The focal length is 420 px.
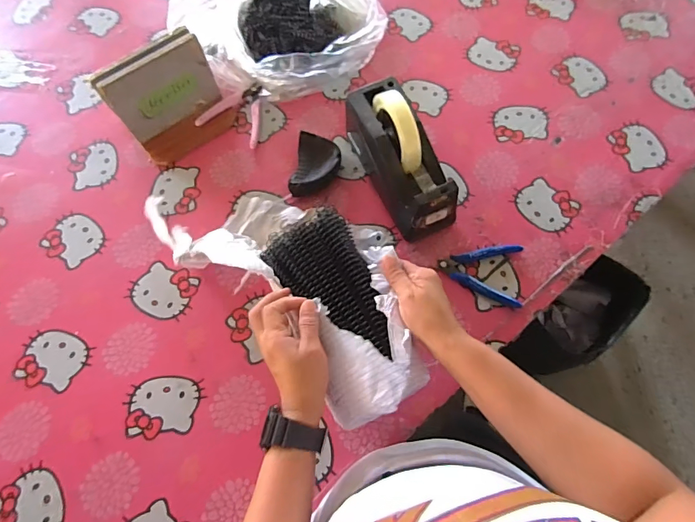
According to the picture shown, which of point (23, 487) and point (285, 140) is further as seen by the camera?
point (285, 140)

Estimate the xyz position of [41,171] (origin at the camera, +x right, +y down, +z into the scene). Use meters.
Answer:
(-0.464, -0.135, 0.635)

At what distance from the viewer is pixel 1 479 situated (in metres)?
0.476

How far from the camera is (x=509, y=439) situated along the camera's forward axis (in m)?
0.395

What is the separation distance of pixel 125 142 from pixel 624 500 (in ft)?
2.453

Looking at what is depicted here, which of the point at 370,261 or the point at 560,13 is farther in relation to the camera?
the point at 560,13

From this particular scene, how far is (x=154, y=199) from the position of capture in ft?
1.736

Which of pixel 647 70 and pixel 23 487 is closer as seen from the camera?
pixel 23 487

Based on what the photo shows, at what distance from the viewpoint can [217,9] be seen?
715 mm

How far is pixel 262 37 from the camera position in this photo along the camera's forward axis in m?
0.674

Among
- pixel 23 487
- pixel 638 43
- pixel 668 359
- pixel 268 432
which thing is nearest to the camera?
pixel 268 432

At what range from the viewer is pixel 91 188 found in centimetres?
62.3

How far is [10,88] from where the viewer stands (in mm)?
699

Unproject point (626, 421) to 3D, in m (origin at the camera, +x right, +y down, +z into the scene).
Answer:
(0.827, 0.475, 1.243)

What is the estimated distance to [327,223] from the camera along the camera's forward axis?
1.528 ft

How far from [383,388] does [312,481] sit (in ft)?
0.357

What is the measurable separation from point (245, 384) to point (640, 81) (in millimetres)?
761

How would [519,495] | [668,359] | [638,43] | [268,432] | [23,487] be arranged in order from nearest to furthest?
[519,495] < [268,432] < [23,487] < [638,43] < [668,359]

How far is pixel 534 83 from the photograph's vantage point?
678 mm

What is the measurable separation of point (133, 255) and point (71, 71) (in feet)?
1.283

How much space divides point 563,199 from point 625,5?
43.9 centimetres

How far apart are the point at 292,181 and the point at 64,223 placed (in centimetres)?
33.1

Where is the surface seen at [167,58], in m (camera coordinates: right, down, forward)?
(-0.245, -0.275, 0.569)
